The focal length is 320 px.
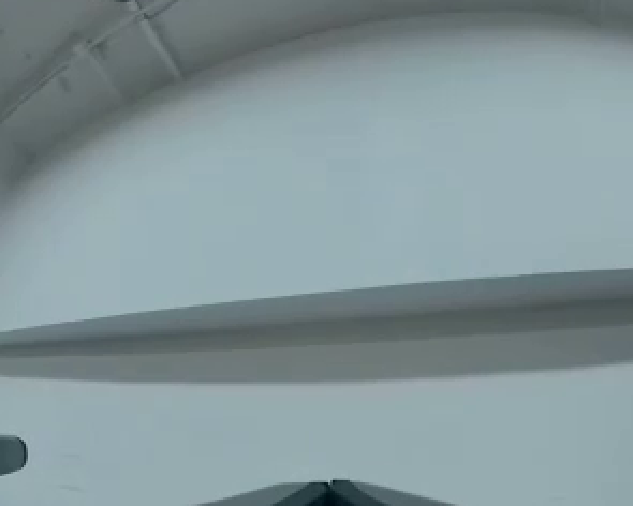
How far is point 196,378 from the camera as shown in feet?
2.594

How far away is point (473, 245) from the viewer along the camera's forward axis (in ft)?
2.057

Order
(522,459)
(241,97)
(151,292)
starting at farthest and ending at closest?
(241,97)
(151,292)
(522,459)

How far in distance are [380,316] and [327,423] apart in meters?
0.274

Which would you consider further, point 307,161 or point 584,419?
point 307,161

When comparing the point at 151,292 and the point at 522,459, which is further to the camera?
the point at 151,292

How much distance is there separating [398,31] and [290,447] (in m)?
1.695

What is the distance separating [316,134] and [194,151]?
1.596 ft

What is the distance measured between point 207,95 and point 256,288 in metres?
1.217

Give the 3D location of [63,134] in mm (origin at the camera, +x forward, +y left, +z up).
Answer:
(2109, 1876, 972)

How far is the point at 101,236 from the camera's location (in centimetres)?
107.4

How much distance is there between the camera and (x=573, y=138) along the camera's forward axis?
2.429 ft

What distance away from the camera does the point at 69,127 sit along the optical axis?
207.6 centimetres

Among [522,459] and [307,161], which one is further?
[307,161]

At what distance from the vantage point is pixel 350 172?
857 millimetres

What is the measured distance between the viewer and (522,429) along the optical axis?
51.5 centimetres

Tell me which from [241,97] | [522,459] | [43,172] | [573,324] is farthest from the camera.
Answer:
[43,172]

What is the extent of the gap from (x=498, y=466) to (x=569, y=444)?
6.24 inches

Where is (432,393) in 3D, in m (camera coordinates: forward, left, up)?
(0.613, -0.247, -0.290)

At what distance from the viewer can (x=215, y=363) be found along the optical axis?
800 mm

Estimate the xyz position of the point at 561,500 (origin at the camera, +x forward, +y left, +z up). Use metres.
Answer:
(0.409, -0.479, -0.453)

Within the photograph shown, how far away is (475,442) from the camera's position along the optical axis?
20.84 inches

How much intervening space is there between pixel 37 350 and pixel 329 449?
1.300 metres
